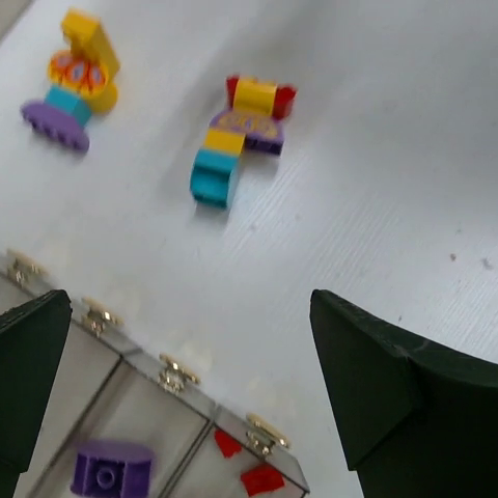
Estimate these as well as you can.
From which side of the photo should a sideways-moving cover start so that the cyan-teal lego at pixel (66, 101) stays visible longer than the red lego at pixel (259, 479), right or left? right
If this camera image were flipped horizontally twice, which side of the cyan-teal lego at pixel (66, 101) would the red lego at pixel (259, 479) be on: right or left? right
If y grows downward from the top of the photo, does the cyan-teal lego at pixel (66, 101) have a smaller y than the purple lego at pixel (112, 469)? yes
